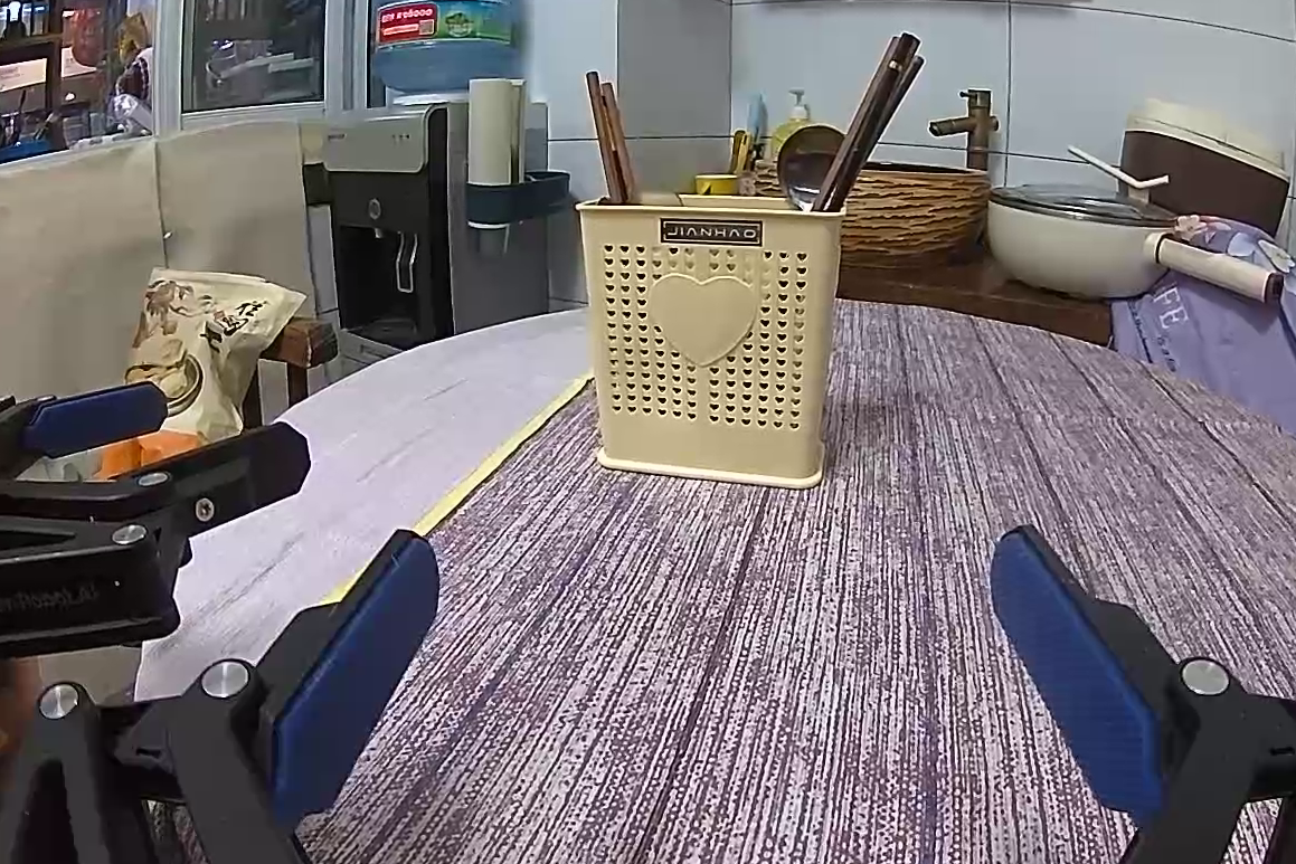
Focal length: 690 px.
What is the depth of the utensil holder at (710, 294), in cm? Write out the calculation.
Actual span ≈ 13.1 cm
Edges: (590, 327), (830, 346)
Apparent span = √((830 − 590)² + (346 − 327)²) = 241 px
Distance = focal length × actual span ÷ apparent span = 690 × 13.1 ÷ 241 = 37.5 cm
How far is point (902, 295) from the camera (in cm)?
88.5
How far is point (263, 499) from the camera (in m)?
0.136
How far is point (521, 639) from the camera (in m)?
0.253
